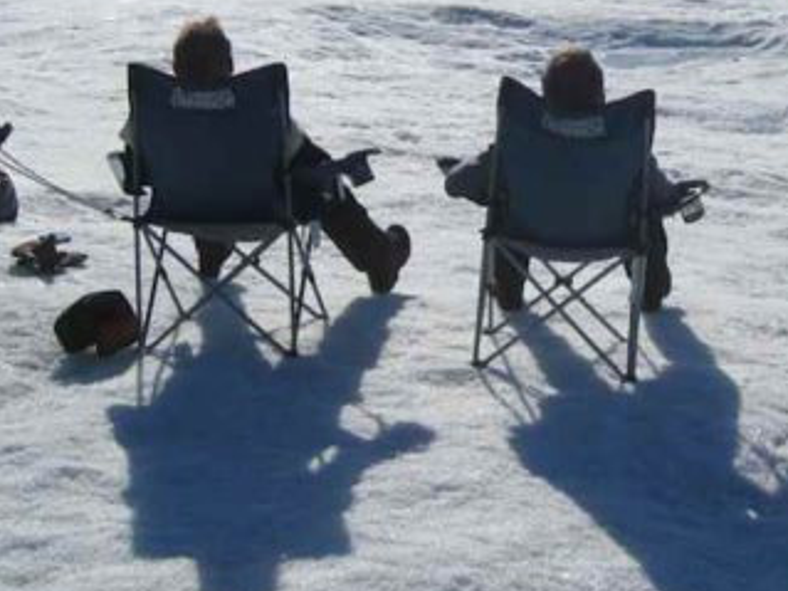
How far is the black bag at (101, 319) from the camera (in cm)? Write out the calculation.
Edges: (53, 325), (140, 325)
Real span ≈ 24.4 cm
Apparent span = 140 - 53 = 87 px
Focal length ≈ 1870 px
Depth = focal length * real span / apparent span = 1870 * 24.4 / 87 = 524.5 cm
